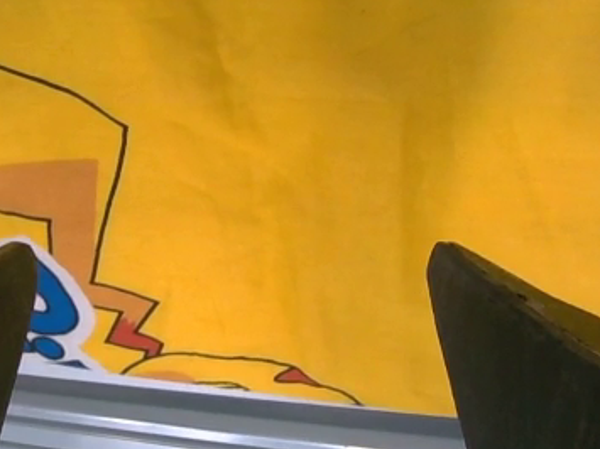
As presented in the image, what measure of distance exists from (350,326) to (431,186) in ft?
0.252

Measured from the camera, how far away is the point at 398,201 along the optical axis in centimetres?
21.6

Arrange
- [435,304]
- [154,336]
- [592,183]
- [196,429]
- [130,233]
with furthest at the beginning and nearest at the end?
[196,429]
[154,336]
[130,233]
[592,183]
[435,304]

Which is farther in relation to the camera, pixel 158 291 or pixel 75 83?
pixel 158 291

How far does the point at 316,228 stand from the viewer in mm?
231

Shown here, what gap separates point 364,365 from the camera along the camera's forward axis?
278mm

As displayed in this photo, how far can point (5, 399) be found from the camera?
130 millimetres

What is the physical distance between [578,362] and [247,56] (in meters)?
0.131

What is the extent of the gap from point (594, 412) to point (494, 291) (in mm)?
32

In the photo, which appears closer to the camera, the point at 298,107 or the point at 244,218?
the point at 298,107

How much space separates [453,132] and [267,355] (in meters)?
0.135

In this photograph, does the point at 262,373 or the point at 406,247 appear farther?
the point at 262,373

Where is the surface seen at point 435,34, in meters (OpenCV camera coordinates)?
(0.036, -0.051, 0.175)

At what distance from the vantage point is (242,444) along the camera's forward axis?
0.343m

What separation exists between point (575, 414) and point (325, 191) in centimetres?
13.6

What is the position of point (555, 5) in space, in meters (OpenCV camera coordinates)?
(0.063, -0.054, 0.165)

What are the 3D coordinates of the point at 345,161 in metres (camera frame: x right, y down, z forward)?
(0.014, -0.020, 0.209)

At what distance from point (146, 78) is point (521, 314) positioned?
139 millimetres

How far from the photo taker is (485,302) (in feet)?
0.397

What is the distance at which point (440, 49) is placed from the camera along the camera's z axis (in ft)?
0.585

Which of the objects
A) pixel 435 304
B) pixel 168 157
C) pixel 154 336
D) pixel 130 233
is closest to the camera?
pixel 435 304

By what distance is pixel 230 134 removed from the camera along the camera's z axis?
0.210m

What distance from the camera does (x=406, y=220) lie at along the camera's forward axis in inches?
8.71
